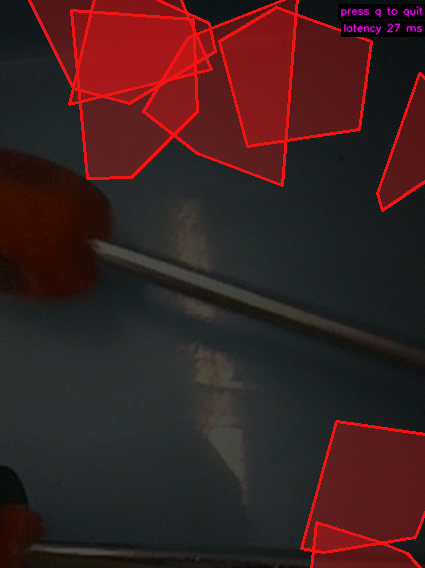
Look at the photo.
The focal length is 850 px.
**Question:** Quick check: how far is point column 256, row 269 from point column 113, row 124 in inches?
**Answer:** About 1.6 inches.

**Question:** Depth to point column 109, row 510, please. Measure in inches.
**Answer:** About 5.1 inches.

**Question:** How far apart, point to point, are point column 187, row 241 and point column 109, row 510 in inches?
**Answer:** About 1.8 inches.

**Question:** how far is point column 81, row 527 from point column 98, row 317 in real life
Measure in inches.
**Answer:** About 1.4 inches.

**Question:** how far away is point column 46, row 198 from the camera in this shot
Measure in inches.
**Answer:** About 5.1 inches.

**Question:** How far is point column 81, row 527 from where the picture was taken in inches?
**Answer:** About 5.1 inches.

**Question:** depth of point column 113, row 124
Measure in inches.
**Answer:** About 6.2 inches.

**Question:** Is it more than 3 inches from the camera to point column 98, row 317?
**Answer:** Yes.

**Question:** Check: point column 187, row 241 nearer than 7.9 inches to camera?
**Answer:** Yes.

